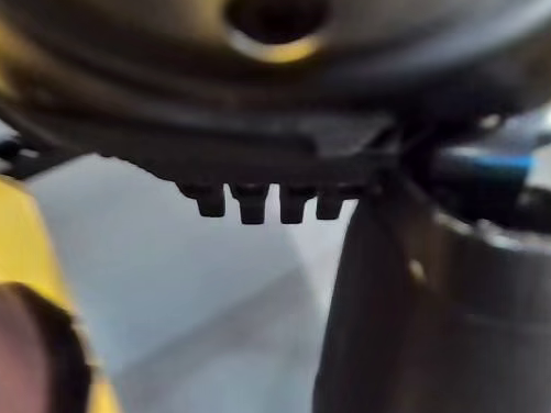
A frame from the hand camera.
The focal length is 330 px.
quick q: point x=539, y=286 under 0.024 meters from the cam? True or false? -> False
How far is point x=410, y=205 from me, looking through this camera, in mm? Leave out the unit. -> 55
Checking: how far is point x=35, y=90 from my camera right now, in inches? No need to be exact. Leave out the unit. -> 2
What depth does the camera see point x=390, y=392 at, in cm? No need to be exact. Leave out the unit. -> 6
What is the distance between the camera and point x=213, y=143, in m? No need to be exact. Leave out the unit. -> 0.06
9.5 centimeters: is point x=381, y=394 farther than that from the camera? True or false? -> False
